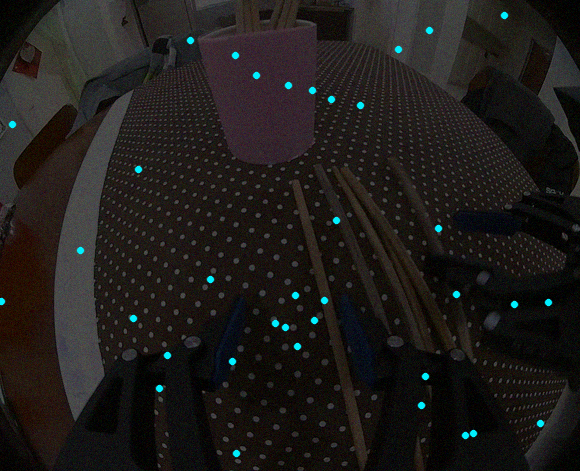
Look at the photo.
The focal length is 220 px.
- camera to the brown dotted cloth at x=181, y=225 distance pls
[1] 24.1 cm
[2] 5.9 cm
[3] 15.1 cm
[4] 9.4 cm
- [3] 15.1 cm
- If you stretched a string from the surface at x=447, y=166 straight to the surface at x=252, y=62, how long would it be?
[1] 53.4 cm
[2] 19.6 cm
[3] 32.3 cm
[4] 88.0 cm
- [2] 19.6 cm
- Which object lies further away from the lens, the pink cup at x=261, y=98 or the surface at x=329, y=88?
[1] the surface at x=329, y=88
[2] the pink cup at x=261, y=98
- [1] the surface at x=329, y=88
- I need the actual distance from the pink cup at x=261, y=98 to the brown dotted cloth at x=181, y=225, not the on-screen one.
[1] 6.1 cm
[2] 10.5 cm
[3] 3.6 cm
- [2] 10.5 cm
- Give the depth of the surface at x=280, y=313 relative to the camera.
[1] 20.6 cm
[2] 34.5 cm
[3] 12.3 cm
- [3] 12.3 cm
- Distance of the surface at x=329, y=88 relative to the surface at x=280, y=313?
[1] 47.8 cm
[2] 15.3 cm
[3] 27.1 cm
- [3] 27.1 cm
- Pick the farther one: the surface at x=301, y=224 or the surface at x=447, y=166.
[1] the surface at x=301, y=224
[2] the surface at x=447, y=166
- [2] the surface at x=447, y=166
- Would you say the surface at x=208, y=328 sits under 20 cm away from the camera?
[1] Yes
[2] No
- [1] Yes
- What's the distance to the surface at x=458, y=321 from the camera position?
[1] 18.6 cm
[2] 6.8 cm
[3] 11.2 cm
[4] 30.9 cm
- [3] 11.2 cm
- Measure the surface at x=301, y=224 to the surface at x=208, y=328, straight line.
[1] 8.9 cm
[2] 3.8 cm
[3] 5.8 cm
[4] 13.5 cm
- [1] 8.9 cm
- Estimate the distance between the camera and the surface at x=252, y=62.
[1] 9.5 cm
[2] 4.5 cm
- [1] 9.5 cm
